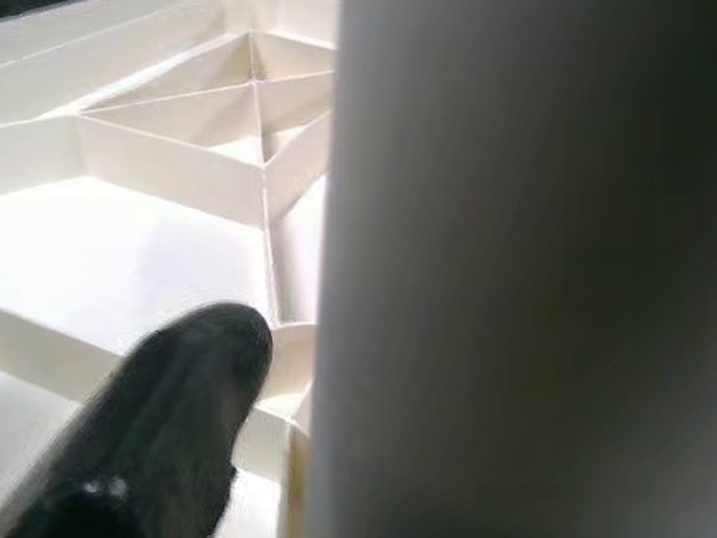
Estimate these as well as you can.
* **the spot at column 250, row 350 vs the spot at column 426, row 62 depth delta:** 3.8 centimetres
* **depth order the spot at column 202, row 38 vs the spot at column 202, row 366 - farther:** The spot at column 202, row 38
* **depth of the spot at column 549, row 57:** 3.9 centimetres
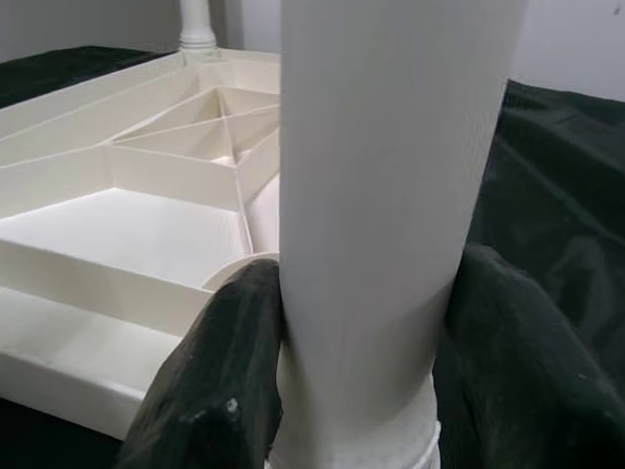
* **depth order the spot at column 349, row 300 vs the spot at column 43, row 322 - farther:** The spot at column 43, row 322
* **depth of the spot at column 301, row 93:** 6.5 centimetres
